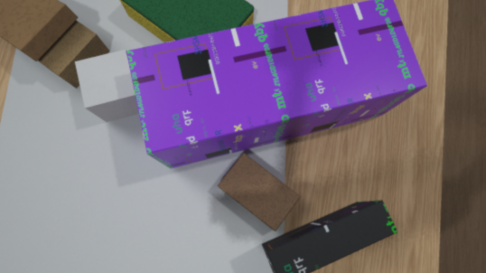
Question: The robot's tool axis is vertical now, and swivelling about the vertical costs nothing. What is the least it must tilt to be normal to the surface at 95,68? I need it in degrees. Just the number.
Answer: 0

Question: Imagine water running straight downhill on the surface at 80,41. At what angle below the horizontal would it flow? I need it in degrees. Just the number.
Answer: 0

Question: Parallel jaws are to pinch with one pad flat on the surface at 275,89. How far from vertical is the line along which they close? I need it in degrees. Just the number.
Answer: 0

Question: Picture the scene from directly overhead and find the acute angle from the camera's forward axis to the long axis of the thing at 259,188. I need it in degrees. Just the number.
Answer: 56

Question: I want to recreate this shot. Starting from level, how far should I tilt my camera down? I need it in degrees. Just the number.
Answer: 76

